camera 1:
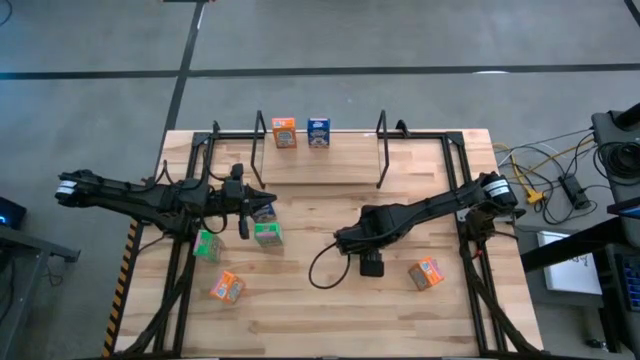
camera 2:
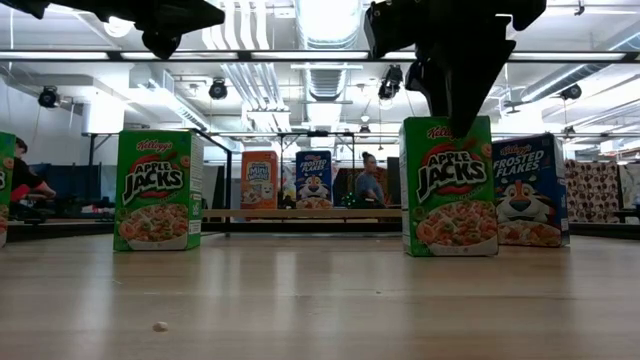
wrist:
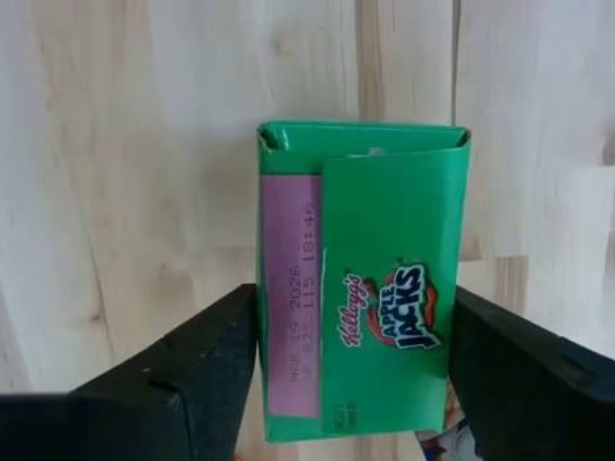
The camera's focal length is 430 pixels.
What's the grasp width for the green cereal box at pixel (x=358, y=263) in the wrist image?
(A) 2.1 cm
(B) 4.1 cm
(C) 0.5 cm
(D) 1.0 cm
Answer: (B)
